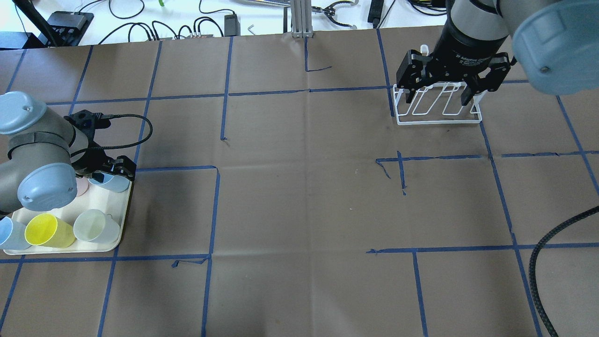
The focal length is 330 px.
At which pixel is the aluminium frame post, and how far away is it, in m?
(301, 26), 1.029 m
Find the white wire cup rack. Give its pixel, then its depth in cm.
(438, 104), 93.5 cm
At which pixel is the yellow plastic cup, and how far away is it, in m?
(43, 229), 0.801 m
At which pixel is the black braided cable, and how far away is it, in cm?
(533, 264), 32.6 cm
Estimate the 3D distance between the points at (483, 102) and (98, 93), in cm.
116.5
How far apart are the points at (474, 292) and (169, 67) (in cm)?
105.6
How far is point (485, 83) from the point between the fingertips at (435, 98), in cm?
7.9
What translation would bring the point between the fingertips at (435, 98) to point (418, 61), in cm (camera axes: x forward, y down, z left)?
-8.8, -3.6, 6.0
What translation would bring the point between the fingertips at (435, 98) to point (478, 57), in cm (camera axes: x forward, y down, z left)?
-14.9, -2.1, 0.7
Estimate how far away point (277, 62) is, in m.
1.038
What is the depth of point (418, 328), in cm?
70.9
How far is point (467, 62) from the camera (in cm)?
41.9
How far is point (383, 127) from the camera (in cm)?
91.6
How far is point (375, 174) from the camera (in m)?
0.861
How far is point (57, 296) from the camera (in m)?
0.776
